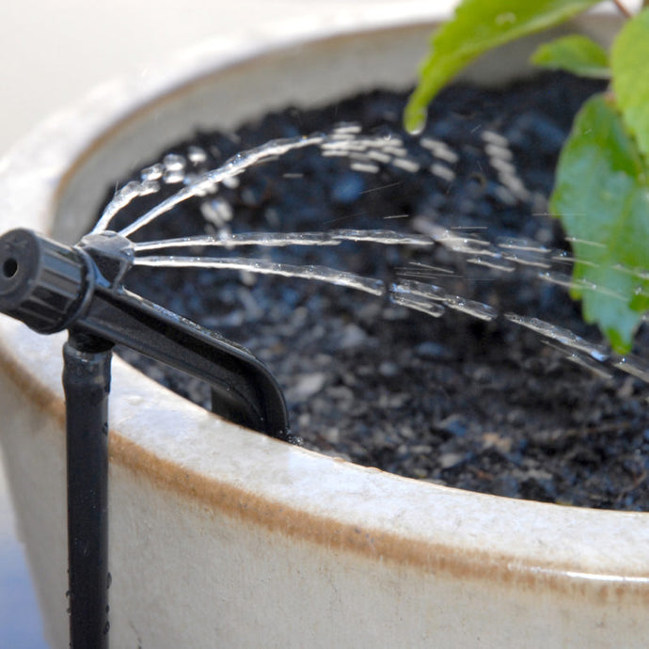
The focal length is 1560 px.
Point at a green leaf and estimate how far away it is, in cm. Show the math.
Pixel: (574, 56)
Opposite edges: (534, 52), (608, 62)
Span in the image = √((608 - 534)² + (62 - 52)²) = 75 px
True span ≈ 1.9 cm
Depth = focal length · true span / span in the image = 1560 · 1.9 / 75 = 39.5 cm
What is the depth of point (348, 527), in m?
0.292
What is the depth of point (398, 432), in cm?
42.2
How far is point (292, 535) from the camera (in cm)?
29.5
